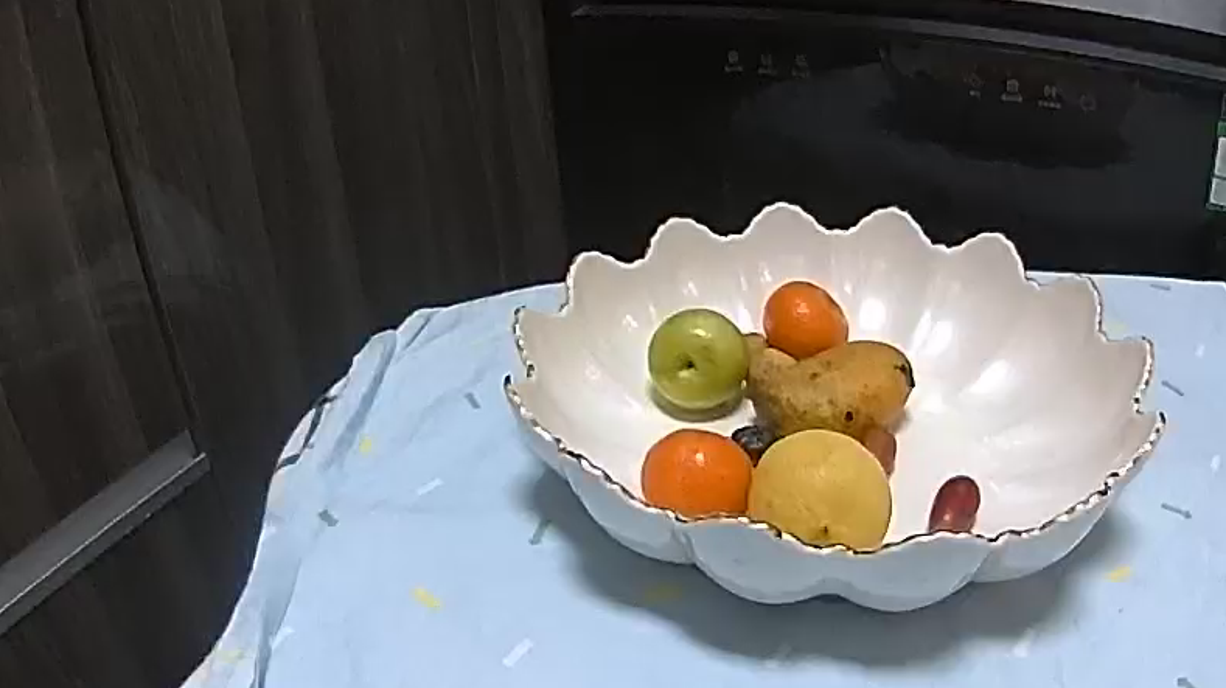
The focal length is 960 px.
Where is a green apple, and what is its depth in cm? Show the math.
Location: (696, 357)
Endpoints: (647, 364), (749, 364)
Size in pixels = 749 - 647 = 102 px
True size ≈ 4.8 cm
Depth = focal length · true size / size in pixels = 960 · 4.8 / 102 = 45.2 cm
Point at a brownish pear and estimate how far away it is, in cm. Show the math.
Location: (828, 385)
Endpoints: (749, 390), (911, 390)
Size in pixels = 911 - 749 = 162 px
True size ≈ 7.5 cm
Depth = focal length · true size / size in pixels = 960 · 7.5 / 162 = 44.4 cm
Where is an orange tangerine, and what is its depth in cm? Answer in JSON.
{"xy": [696, 474], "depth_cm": 36.3}
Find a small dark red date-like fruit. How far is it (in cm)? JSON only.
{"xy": [953, 502], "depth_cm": 36.6}
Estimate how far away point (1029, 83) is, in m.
0.58
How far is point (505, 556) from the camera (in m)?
0.40
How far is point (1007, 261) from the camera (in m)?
0.45
